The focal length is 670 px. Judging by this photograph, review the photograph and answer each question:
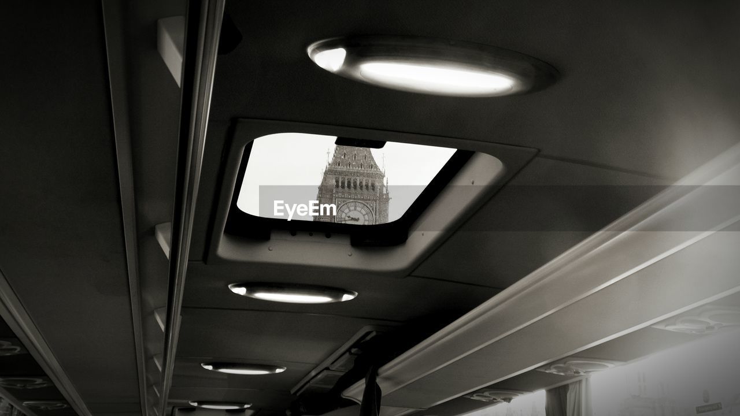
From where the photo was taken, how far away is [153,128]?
1915 millimetres

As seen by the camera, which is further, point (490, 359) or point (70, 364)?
point (70, 364)

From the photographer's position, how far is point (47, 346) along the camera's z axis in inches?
192

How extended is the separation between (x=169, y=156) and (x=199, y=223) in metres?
1.49

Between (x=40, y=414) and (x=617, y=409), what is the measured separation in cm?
646

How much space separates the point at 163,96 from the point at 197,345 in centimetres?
505

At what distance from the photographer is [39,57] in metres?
1.70

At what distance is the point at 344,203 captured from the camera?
3709 millimetres

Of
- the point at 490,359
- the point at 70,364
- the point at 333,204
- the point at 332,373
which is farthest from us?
the point at 332,373

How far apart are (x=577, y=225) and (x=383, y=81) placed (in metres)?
1.73

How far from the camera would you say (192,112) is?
1.26 meters

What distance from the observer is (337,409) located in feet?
28.7

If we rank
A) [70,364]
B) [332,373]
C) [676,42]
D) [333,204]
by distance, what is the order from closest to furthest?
[676,42]
[333,204]
[70,364]
[332,373]

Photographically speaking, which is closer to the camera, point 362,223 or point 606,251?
point 606,251

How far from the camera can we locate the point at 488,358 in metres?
4.48

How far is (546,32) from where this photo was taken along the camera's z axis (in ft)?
6.56

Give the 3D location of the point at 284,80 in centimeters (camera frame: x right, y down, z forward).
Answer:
(-29, -43, 226)

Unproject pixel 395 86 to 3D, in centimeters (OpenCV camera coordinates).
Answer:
(8, -41, 226)

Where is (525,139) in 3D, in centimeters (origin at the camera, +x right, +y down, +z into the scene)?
(61, -27, 264)

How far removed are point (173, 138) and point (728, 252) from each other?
78.5 inches

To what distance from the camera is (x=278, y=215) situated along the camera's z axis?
12.3 feet

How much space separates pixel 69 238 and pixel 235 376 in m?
5.55

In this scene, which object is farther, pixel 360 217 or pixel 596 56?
pixel 360 217
